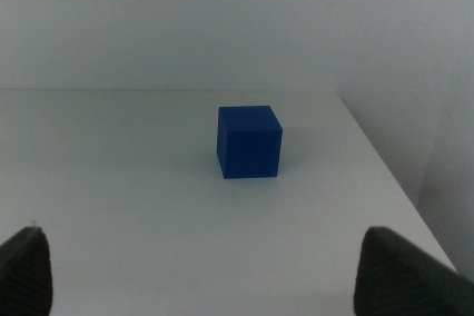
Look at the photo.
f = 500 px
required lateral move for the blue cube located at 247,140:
Right.
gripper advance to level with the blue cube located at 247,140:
0.32m.
